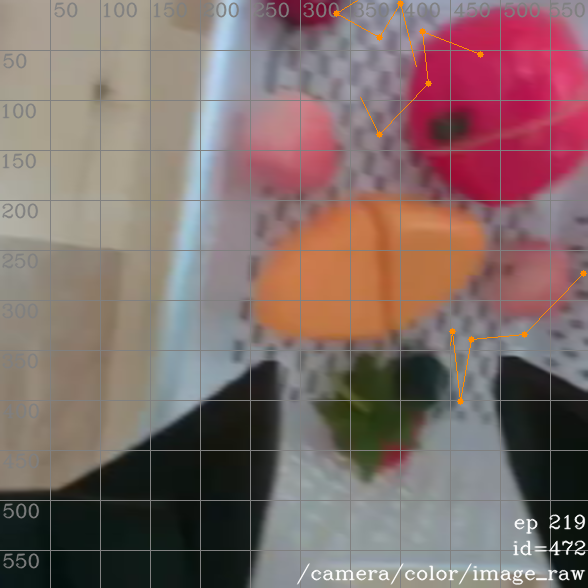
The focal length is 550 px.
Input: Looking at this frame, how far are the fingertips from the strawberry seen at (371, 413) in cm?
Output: 8.2
